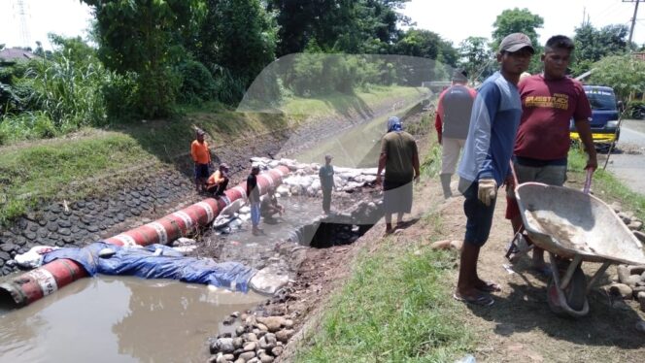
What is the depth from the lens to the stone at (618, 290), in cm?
371.1
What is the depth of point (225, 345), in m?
5.445
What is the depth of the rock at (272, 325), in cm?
557.0
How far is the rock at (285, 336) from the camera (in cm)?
524.4
